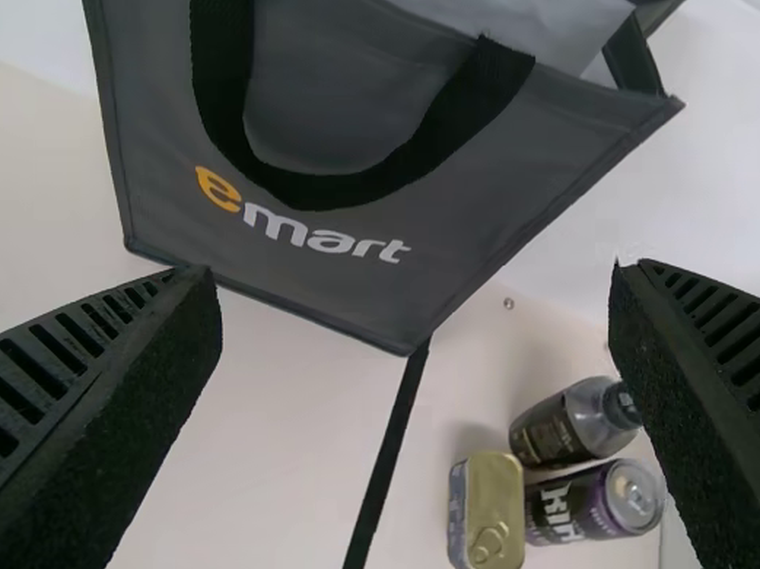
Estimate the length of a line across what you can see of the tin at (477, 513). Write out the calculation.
Physical size ≈ 6.8 cm
Opposite edges: (448, 513), (524, 513)
Size in the image = 524 − 448 = 76 px
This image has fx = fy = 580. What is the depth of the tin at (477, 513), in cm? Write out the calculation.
Distance from the camera = focal length × physical size / size in the image = 580 × 6.8 / 76 = 51.9 cm
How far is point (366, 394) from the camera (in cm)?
55.4
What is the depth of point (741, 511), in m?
0.064
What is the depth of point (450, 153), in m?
0.274
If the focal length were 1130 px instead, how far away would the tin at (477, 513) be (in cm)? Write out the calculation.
Distance from the camera = focal length × physical size / size in the image = 1130 × 6.8 / 76 = 101.1 cm
